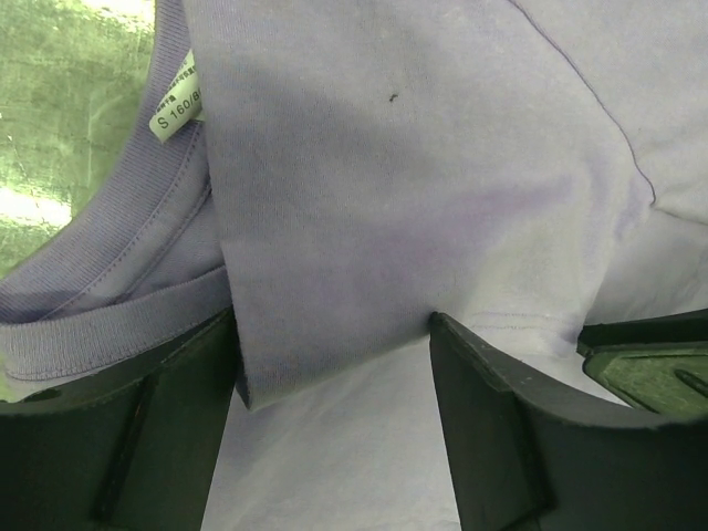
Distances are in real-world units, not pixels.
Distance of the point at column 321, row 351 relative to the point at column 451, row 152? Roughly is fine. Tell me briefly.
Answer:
Around 9 centimeters.
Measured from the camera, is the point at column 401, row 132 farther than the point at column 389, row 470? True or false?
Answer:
False
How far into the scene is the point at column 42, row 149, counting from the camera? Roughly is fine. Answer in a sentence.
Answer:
The camera is 12 centimeters from the point at column 42, row 149.
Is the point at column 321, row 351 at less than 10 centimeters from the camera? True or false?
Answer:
False
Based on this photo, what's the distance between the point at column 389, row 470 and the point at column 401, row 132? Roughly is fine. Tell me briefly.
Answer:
About 17 centimeters.
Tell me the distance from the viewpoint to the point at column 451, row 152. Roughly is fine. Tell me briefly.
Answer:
Close to 16 centimeters.
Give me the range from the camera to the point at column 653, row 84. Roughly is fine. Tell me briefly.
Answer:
19 centimeters, roughly.
